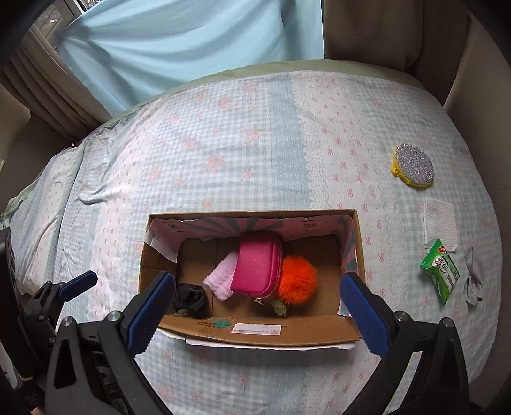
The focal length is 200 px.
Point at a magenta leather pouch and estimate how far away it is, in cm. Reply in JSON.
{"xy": [256, 277], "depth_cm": 26.2}
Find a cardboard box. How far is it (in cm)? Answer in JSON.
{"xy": [313, 323], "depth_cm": 24.4}
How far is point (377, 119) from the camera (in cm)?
36.9
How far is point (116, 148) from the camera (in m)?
0.559
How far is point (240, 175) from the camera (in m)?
0.397
